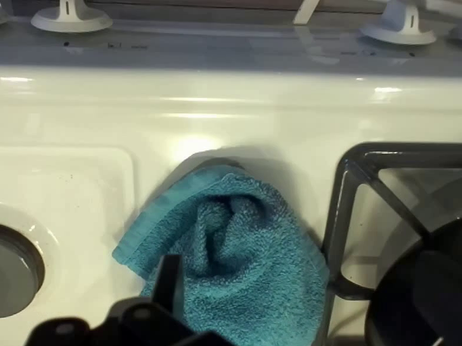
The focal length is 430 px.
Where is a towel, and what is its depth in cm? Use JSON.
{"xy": [258, 295], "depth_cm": 28.8}
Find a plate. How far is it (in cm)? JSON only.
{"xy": [86, 201], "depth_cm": 33.7}
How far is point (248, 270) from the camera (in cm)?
27.7
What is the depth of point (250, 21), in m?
0.377
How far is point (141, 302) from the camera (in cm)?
11.8
